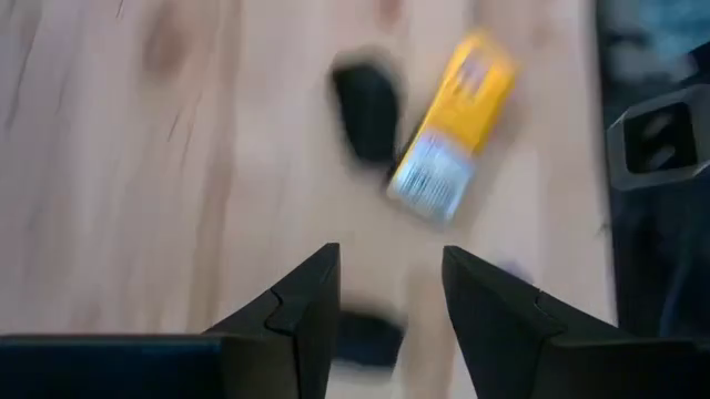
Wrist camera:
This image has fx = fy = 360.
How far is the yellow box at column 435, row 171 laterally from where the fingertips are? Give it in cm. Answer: 2.6 cm to the right
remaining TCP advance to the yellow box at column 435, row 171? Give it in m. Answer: 0.068 m
